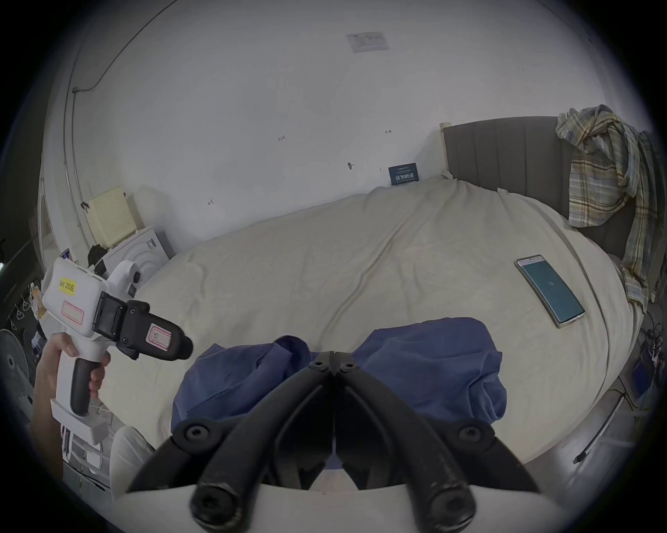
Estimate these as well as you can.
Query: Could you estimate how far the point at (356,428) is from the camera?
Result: approx. 6.6cm
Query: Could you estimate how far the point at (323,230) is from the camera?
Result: approx. 67.1cm
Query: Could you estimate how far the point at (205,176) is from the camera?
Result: approx. 109.2cm
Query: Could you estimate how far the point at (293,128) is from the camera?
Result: approx. 95.8cm
